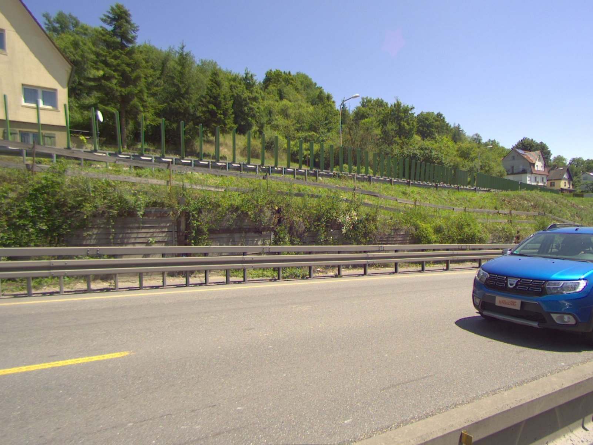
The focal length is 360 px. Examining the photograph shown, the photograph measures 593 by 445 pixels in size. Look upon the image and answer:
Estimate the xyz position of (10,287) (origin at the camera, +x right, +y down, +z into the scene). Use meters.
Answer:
(-5.90, 1.30, 7.78)

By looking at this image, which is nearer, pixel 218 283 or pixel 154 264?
pixel 154 264

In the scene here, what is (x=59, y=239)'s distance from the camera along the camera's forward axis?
8.87 metres

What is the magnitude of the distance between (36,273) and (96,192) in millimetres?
2571

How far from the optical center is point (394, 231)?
1432 cm

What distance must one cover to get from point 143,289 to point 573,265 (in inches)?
311

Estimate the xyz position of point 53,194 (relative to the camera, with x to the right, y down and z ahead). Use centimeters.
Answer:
(-565, -63, 874)

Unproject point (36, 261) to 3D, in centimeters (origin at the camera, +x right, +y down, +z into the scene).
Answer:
(-506, 74, 732)

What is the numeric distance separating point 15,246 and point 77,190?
2127 millimetres

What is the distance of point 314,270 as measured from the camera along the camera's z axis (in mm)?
11486

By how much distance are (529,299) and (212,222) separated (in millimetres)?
7907

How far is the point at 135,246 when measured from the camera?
8334mm

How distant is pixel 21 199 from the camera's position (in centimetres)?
850

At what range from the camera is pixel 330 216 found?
1278cm

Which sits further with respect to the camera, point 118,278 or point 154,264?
point 118,278

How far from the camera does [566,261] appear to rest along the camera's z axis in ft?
17.5

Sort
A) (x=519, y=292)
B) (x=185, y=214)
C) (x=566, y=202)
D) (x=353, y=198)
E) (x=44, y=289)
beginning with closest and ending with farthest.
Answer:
(x=519, y=292)
(x=44, y=289)
(x=185, y=214)
(x=353, y=198)
(x=566, y=202)

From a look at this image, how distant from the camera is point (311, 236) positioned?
12376 mm

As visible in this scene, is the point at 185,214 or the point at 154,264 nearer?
the point at 154,264

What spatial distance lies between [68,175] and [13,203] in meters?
1.84

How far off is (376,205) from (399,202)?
4428 millimetres

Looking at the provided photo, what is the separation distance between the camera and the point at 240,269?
1105 cm

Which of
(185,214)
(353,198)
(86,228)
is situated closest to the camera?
(86,228)
